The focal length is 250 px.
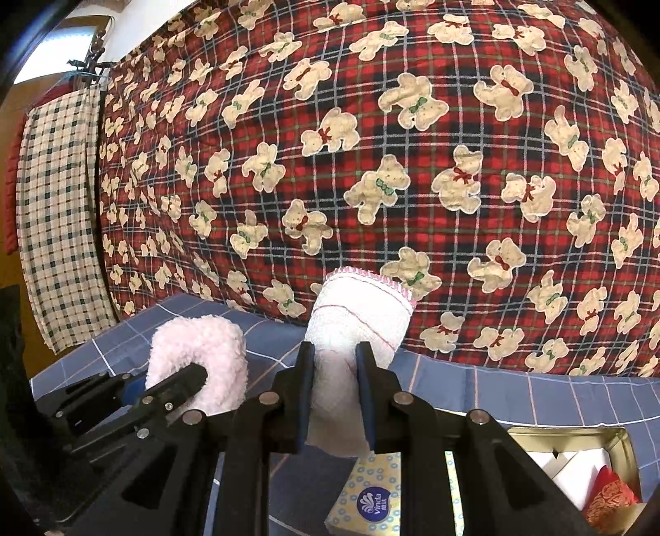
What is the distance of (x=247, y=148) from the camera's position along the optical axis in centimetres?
30.7

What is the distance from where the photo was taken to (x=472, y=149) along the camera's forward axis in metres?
0.213

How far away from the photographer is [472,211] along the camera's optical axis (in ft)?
0.795

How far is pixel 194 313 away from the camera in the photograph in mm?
446

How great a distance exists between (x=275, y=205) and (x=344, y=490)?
32.5 centimetres

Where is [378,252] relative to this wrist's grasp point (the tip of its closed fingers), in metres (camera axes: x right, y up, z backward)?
(0.055, 0.074, -0.175)

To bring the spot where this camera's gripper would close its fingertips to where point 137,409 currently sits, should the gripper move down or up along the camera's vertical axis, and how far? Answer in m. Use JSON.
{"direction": "down", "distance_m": 0.029}

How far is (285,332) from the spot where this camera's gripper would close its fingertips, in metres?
0.283

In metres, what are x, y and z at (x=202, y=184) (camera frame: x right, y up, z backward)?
(-0.218, 0.166, -0.360)

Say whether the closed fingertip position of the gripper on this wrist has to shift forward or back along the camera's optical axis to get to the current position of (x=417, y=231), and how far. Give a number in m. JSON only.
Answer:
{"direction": "forward", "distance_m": 0.147}

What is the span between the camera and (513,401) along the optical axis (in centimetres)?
24.1

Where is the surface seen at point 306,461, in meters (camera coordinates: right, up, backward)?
(-0.025, -0.169, -0.198)

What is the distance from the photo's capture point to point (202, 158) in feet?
1.131

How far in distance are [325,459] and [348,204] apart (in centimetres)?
27.8

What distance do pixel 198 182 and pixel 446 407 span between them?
1.634 ft

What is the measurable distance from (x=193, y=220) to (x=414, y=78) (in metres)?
0.413

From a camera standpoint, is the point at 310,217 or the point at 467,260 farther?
the point at 310,217

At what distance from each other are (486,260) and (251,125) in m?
0.355

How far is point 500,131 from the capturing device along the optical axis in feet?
0.627

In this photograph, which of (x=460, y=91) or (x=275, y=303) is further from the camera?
(x=275, y=303)

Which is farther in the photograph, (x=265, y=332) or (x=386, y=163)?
(x=265, y=332)

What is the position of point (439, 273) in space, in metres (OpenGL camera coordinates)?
(0.129, 0.013, -0.288)

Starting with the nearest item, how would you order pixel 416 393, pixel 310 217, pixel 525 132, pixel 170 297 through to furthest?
pixel 525 132
pixel 416 393
pixel 310 217
pixel 170 297

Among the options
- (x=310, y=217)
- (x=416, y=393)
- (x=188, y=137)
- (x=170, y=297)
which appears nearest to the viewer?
(x=416, y=393)

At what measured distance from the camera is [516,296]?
0.860 ft

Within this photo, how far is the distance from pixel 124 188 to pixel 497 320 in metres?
0.955

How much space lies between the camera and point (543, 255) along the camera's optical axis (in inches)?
8.93
